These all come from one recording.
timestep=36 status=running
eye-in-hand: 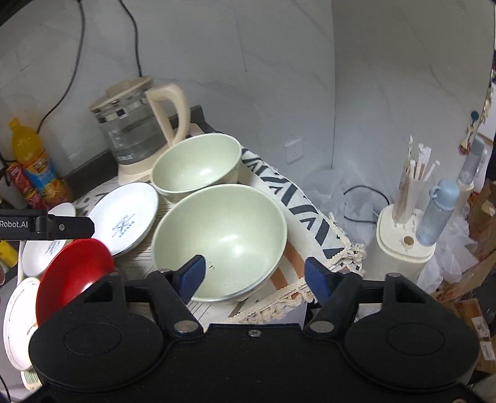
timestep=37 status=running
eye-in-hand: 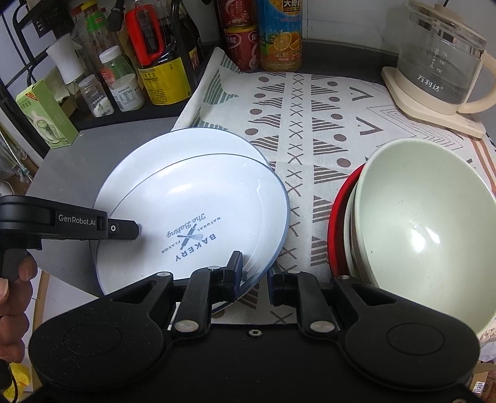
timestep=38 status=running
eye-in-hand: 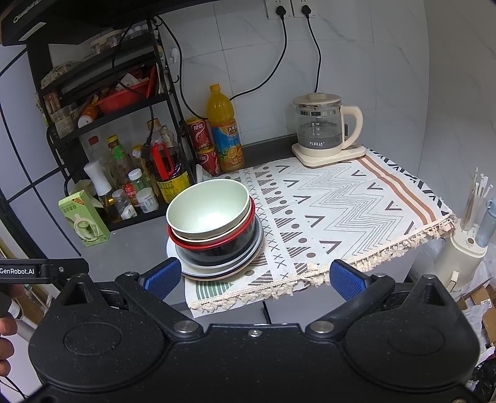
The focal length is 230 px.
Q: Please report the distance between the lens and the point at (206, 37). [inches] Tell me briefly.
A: About 21.4 inches.
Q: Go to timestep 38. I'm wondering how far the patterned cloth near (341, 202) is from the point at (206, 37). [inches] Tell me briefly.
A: approx 23.8 inches
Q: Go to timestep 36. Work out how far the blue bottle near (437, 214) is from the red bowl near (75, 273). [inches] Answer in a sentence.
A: That's roughly 29.1 inches.
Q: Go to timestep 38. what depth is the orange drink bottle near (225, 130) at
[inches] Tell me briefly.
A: Maybe 25.4 inches.
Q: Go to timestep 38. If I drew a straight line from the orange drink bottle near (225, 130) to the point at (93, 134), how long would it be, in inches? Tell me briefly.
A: Around 17.8 inches, point to point.
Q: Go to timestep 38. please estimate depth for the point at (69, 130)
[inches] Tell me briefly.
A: Somewhere near 18.7 inches.
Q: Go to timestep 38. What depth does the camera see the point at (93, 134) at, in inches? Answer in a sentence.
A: It's about 23.6 inches away.
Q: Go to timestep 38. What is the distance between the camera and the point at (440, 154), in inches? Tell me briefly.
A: Looks like 34.5 inches.
